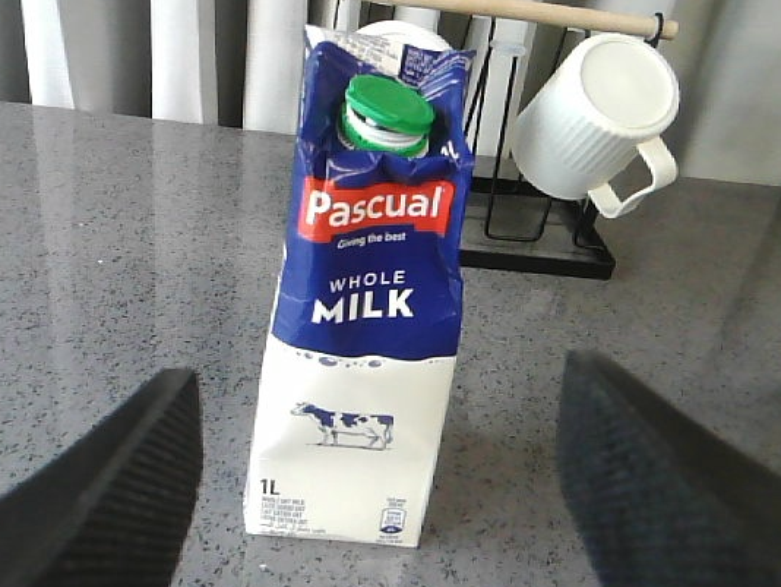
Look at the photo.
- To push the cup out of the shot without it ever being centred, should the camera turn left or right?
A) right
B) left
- B
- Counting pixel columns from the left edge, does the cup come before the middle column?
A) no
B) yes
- A
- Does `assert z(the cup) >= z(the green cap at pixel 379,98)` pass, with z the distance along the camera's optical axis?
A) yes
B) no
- A
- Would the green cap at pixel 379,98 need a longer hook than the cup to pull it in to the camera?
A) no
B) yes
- A
